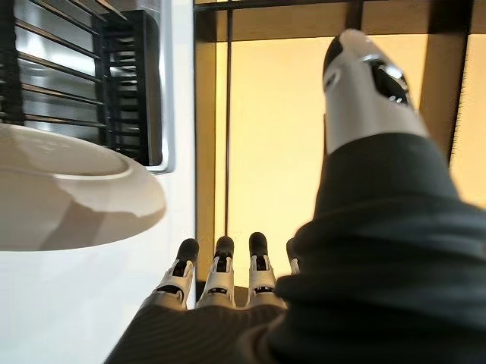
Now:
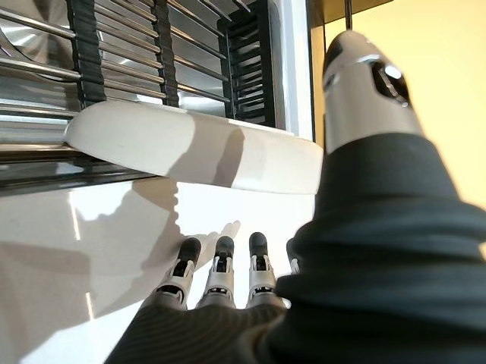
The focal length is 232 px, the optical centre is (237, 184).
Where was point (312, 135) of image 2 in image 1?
[194, 146]
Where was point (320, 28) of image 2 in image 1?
[208, 47]
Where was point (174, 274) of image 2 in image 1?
on the gripper
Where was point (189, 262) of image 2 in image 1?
on the gripper
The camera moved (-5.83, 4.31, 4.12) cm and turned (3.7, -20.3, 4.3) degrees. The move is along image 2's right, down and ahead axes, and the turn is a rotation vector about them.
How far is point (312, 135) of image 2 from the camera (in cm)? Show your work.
Same point in image 1: (194, 146)
Lens distortion: small
Without the rotation = (194, 146) rotated by (-3.7, 20.3, -4.3) degrees = (275, 162)
Parallax in x = 275 - 312 = -37 px
Pixels from centre = 275 - 237 = 38 px
Depth = (focal length * move right - pixels from centre * move ahead) / parallax = (232 * (-5.83) - 38 * 4.12) / (-37) = (-1352.56 - 156.56) / (-37) = -1509.12 / (-37) = 40.8 cm
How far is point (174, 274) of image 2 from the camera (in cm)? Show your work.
Same point in image 1: it moves with the camera, so can't triangulate
Depth ≈ 11.4 cm
